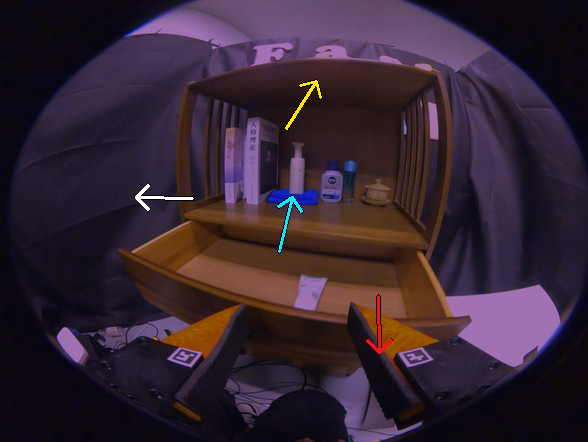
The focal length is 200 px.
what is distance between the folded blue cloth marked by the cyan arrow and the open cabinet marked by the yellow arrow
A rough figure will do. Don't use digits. thirty-seven centimetres
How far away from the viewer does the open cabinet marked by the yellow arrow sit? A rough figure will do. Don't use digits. thirty-seven centimetres
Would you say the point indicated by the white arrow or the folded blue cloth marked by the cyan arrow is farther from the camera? the point indicated by the white arrow
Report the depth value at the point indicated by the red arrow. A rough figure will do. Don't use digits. seven centimetres
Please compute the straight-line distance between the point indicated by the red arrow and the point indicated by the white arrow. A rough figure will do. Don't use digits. one hundred six centimetres
